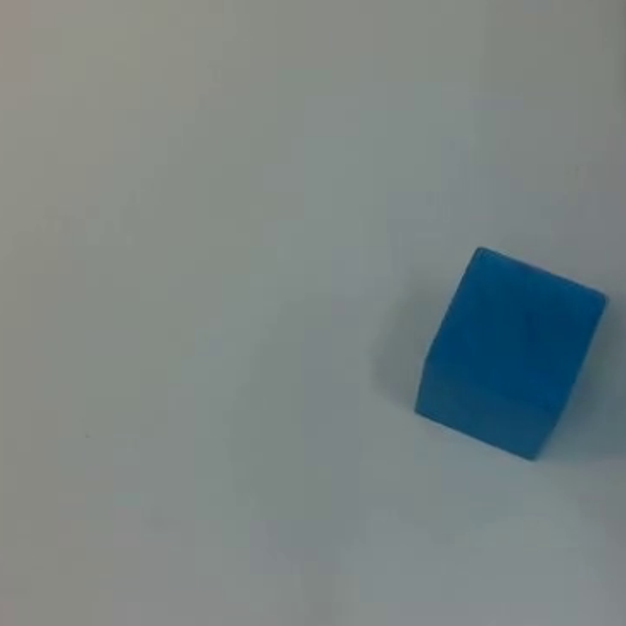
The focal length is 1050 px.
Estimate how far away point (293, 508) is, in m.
0.386
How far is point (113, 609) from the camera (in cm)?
37.3
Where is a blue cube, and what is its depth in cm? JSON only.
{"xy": [510, 353], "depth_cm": 35.4}
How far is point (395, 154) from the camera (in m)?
0.437
